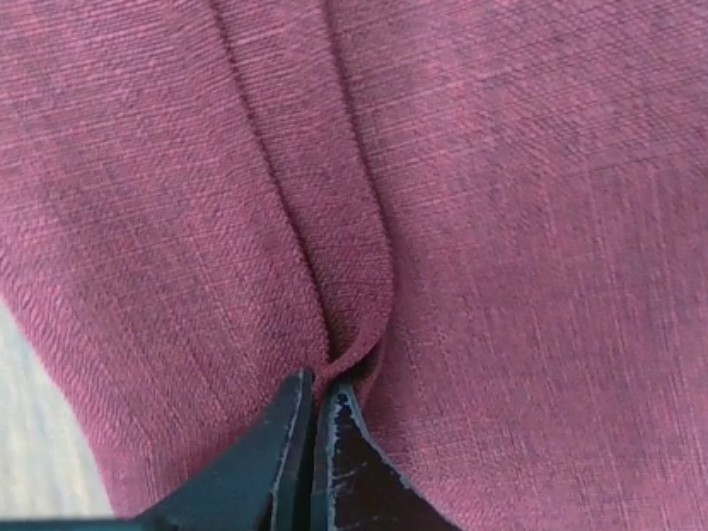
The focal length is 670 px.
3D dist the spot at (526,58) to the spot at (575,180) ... 2.3 cm
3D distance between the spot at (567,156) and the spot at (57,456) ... 14.4 cm
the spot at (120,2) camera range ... 12.0 cm
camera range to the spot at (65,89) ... 12.7 cm
